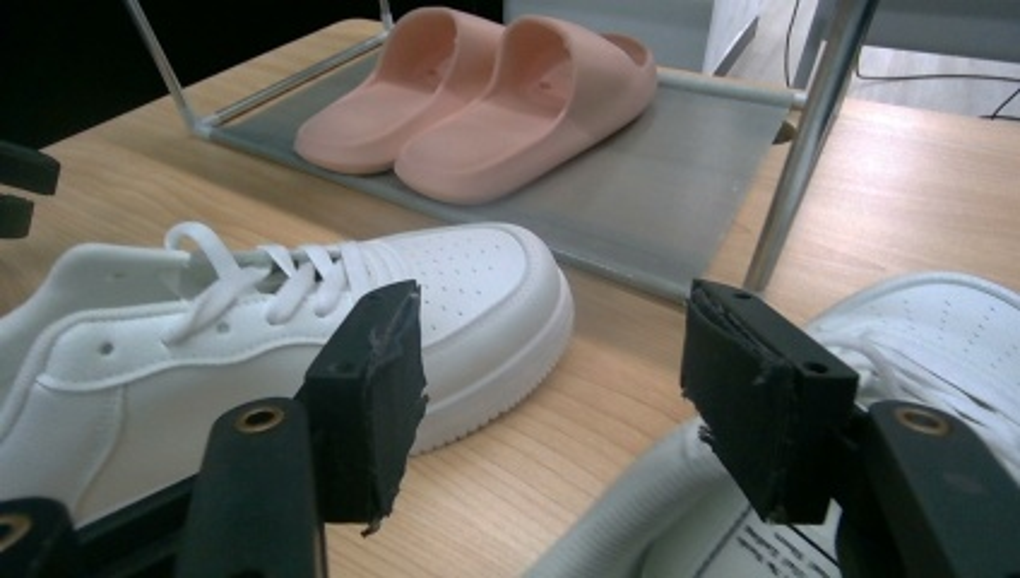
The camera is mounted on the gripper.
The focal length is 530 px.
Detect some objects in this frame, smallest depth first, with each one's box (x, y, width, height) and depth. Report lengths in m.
1. white sneaker: [0, 224, 573, 301], 0.154 m
2. white sneaker: [527, 272, 493, 306], 0.173 m
3. pink slide sandal: [395, 17, 262, 188], 0.416 m
4. pink slide sandal: [293, 7, 210, 166], 0.444 m

